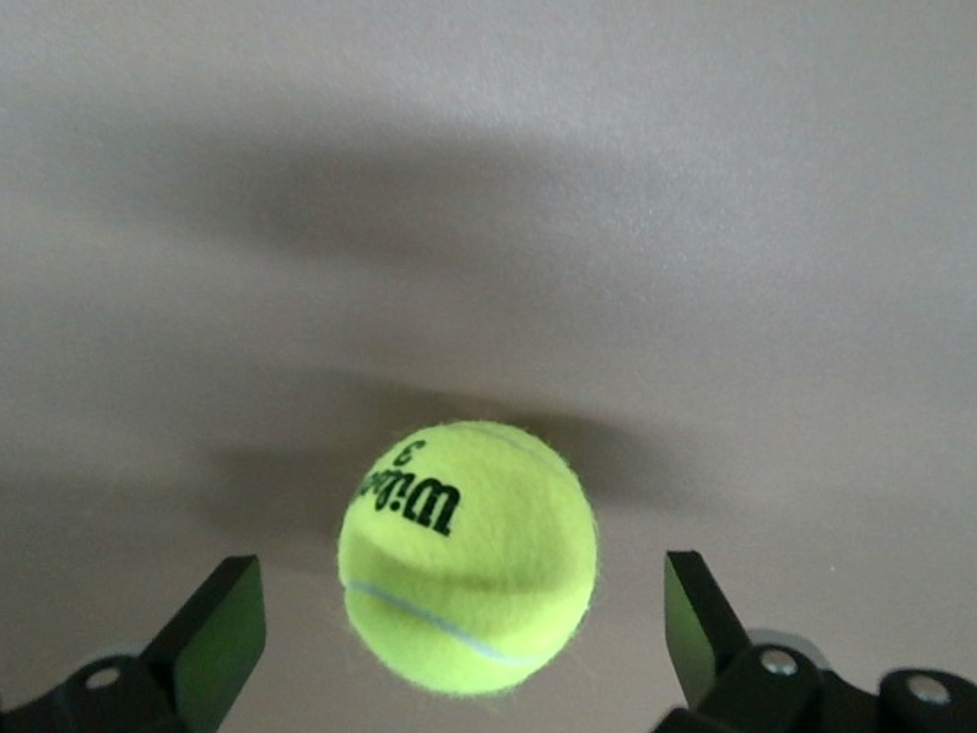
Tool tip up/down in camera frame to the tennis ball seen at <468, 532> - Up.
